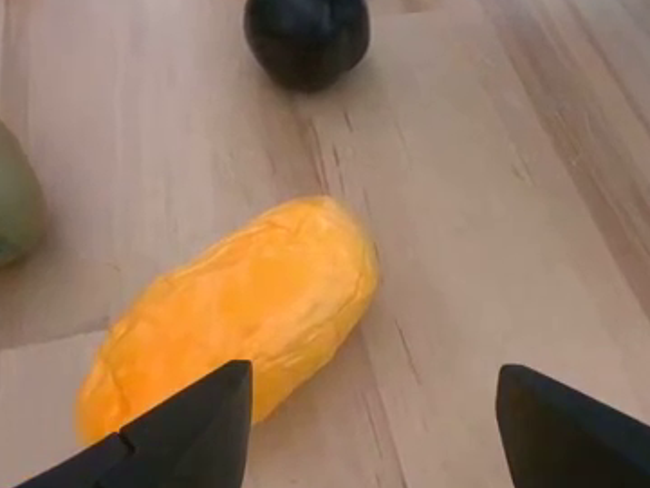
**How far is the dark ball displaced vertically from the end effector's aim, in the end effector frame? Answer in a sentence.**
The dark ball is 74 millimeters up.

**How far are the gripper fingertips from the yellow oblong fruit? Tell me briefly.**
Close to 73 millimeters.

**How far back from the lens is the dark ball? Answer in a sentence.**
Its depth is about 250 millimeters.

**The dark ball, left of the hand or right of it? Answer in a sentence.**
I'd say left.

